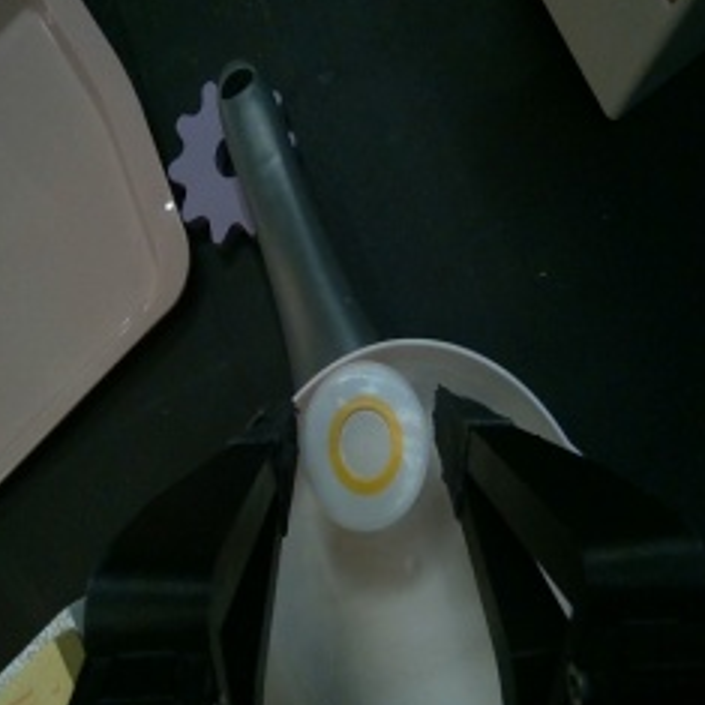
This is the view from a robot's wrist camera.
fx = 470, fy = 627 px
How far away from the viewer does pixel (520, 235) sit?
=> 183 mm
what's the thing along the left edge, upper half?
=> It looks like a pale pink tray with a rounded corner.
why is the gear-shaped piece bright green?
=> it's not green, it's purple
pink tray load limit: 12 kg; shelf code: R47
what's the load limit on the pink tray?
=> The pink tray's load limit is 12 kg.
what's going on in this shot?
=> A black two-fingered gripper is around a whitish rounded object with a yellow ring on it, above a pale container on a dark surface, with a grey handle, a purple gear-shaped piece and a pale pink tray nearby.
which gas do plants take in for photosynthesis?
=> carbon dioxide
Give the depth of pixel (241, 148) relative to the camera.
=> 182 mm
